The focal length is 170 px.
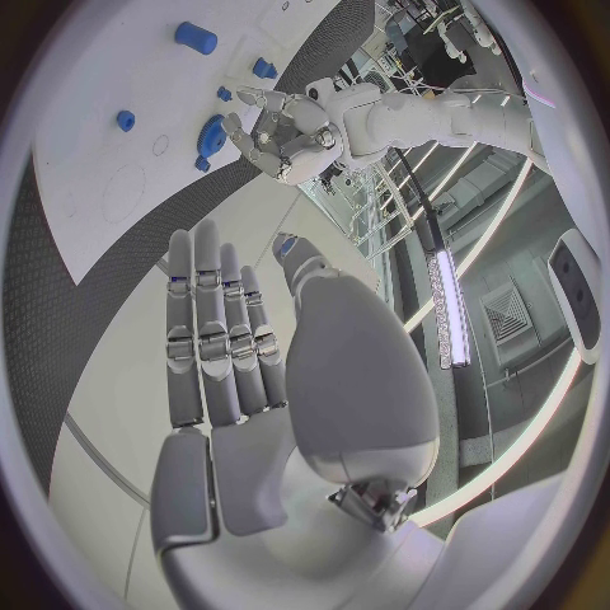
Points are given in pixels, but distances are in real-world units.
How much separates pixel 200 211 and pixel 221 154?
144 mm

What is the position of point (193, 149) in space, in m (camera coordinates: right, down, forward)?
(-0.164, -0.194, 0.195)

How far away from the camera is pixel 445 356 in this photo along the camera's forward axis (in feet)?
1.50

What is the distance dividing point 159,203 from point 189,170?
0.229 ft

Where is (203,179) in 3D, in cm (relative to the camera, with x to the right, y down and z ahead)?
(-19.9, -21.0, 29.2)

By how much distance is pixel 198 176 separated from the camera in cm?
26.3

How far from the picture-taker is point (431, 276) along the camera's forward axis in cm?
54.7

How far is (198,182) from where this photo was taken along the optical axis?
28.0 centimetres

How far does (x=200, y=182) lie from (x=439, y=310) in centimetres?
79.5

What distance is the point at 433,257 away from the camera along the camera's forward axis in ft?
1.82

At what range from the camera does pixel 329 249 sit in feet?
4.07

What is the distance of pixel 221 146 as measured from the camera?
9.13 inches

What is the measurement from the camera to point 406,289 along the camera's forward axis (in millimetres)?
2216

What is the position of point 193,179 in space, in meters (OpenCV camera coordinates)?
(-0.198, -0.188, 0.255)

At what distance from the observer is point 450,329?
1.550ft
